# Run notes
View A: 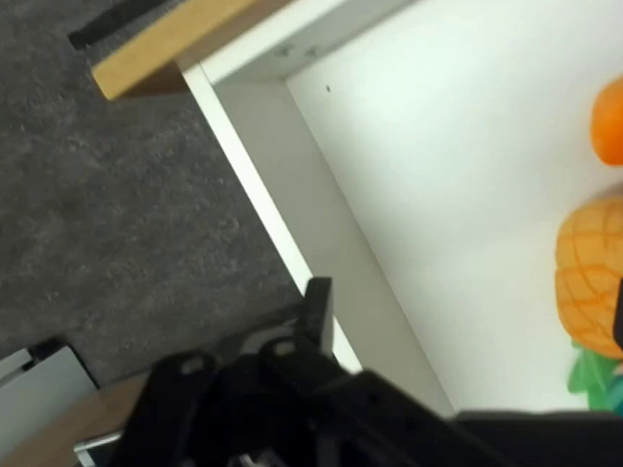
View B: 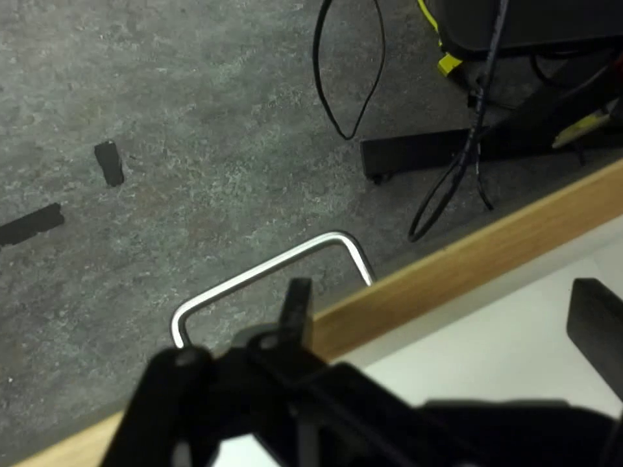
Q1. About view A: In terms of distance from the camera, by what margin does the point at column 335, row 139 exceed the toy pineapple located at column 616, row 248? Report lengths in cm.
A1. 10.8 cm

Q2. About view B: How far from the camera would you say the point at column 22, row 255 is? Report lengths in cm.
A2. 107.0 cm

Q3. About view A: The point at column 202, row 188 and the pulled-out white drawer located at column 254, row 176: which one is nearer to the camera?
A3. the pulled-out white drawer located at column 254, row 176

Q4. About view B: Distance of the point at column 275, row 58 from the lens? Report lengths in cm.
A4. 105.8 cm

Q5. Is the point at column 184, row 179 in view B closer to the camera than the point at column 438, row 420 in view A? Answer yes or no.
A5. no

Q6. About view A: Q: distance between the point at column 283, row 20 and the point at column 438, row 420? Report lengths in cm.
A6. 23.6 cm

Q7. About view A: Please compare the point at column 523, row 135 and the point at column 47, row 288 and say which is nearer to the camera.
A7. the point at column 523, row 135

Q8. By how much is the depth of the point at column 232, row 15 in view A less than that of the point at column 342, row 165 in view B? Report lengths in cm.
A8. 77.9 cm

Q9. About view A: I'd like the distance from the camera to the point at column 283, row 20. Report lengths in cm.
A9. 27.2 cm

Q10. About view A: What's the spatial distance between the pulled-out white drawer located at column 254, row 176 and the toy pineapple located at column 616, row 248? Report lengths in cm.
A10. 20.3 cm

